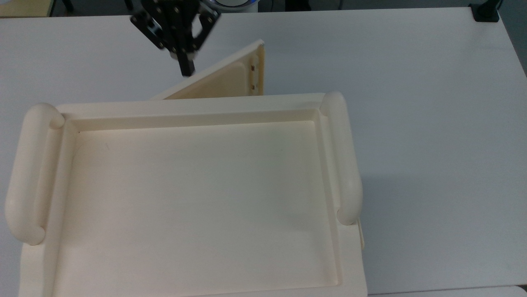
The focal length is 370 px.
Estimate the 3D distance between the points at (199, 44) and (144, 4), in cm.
8.7
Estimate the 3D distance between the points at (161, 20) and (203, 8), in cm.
6.0
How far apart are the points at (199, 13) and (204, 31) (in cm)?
2.7
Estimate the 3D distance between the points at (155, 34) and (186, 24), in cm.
5.3
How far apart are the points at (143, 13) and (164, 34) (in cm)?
4.2
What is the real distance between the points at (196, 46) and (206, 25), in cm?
3.7
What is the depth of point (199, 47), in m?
0.516
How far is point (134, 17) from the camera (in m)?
0.508
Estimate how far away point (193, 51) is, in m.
0.541
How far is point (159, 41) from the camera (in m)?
0.523
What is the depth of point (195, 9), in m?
0.482
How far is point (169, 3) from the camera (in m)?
0.484
